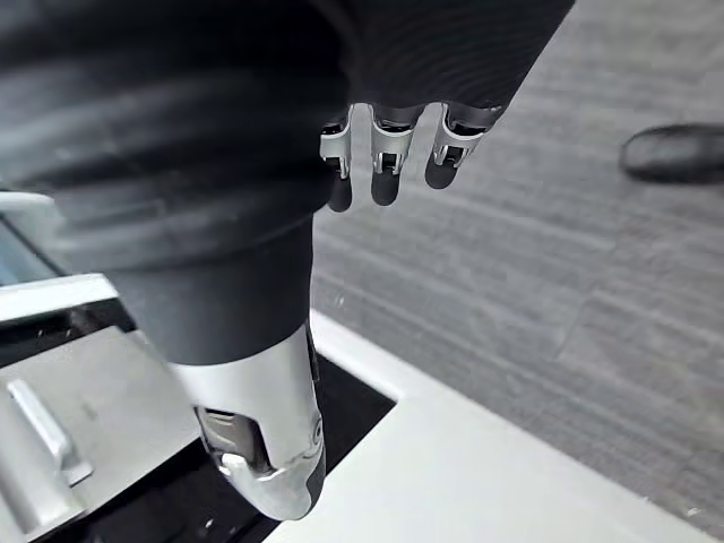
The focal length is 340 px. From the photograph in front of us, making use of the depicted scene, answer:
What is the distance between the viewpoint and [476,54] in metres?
0.068

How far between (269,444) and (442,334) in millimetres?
616

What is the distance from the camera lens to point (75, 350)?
19.91 inches

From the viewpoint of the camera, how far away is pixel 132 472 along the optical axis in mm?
370

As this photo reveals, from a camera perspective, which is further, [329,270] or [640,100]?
[329,270]

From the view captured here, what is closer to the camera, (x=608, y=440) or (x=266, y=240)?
(x=266, y=240)

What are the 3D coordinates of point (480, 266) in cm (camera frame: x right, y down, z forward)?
(22.8, -3.0, 61.0)

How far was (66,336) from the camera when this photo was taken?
52.6 cm

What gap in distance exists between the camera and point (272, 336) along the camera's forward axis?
73 millimetres

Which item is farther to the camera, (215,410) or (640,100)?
(640,100)

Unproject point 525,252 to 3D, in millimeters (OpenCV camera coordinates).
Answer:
(285, -50, 564)

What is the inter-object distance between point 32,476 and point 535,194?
0.729 meters

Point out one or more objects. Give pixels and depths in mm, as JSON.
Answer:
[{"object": "silvery door panel", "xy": [68, 419], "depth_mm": 409}]

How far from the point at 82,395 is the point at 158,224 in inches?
20.74

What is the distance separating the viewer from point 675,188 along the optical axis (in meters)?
0.448

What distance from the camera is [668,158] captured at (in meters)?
0.433

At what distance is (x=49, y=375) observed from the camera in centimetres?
45.7

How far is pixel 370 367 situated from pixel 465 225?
32.2 cm
